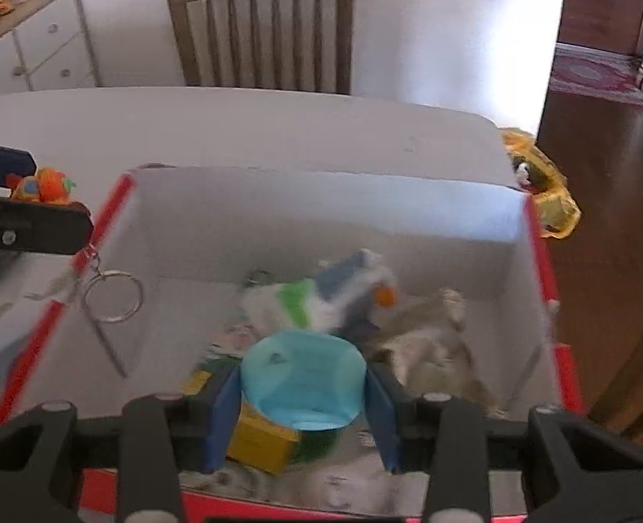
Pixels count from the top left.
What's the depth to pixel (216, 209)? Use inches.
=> around 13in
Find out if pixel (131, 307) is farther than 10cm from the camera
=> yes
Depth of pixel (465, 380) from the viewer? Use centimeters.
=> around 29cm
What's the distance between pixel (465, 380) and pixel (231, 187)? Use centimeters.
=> around 19cm
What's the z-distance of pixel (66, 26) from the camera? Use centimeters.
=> around 110cm
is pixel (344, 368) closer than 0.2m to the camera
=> yes
